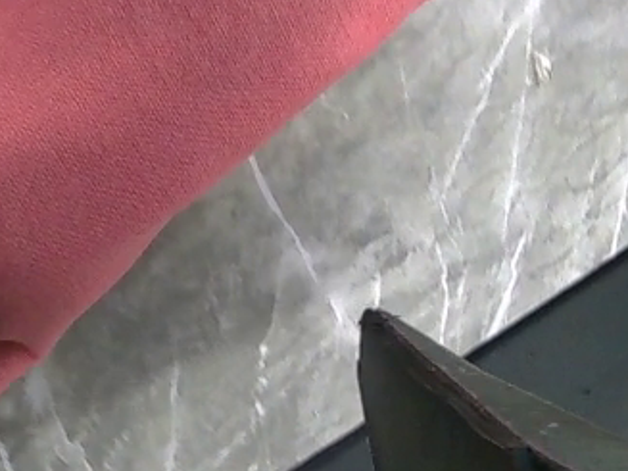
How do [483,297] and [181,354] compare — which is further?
[483,297]

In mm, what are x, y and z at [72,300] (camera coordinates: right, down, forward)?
(-47, 13, 142)

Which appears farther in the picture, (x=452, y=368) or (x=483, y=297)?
(x=483, y=297)

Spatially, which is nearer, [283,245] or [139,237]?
[139,237]

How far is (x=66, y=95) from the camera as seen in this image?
0.414 feet

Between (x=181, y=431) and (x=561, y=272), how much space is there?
132 mm

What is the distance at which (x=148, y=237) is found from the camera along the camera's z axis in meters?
0.15

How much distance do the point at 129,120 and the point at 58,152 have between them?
0.046ft

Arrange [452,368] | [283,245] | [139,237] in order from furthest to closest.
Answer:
[283,245] > [139,237] > [452,368]

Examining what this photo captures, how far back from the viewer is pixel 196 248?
0.569 ft

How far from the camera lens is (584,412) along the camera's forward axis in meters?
0.27

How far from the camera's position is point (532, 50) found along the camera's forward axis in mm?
216

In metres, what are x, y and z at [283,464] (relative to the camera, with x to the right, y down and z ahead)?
(-0.009, 0.062, 0.206)

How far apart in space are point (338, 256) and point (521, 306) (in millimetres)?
74

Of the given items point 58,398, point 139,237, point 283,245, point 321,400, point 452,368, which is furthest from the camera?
point 321,400

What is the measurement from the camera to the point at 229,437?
19.4 cm

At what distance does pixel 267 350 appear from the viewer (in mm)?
193

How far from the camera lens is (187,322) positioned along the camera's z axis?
177 mm

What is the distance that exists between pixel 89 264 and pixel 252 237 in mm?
51

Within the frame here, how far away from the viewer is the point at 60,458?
16.8cm

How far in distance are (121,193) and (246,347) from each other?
0.218 feet

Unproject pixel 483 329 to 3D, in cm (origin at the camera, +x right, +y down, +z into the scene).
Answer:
(5.0, 2.8, 23.6)

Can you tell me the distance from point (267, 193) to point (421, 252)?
0.05 meters
